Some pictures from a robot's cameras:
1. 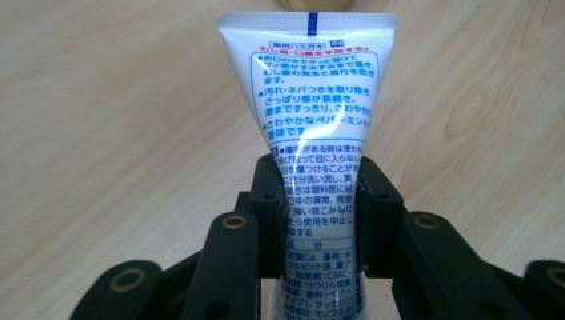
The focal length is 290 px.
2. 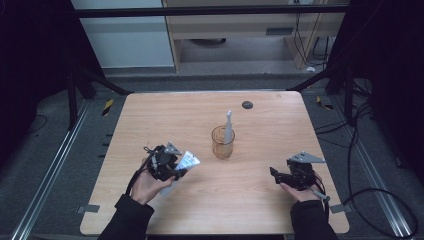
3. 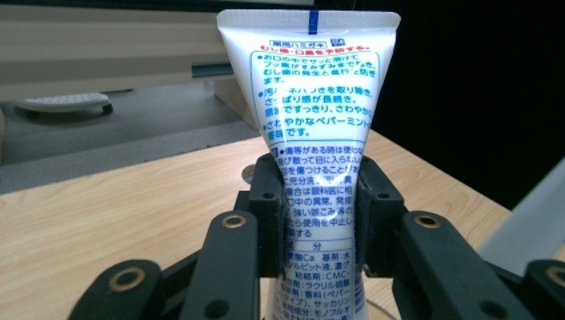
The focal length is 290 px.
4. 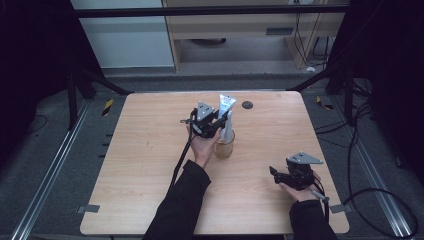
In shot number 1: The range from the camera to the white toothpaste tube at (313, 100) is nine centimetres.
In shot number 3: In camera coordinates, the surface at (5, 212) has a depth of twenty-seven centimetres.
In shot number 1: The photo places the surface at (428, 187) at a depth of seventeen centimetres.
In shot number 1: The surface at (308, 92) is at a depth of nine centimetres.
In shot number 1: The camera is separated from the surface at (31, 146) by seventeen centimetres.
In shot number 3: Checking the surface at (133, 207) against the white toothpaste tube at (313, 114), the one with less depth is the white toothpaste tube at (313, 114).
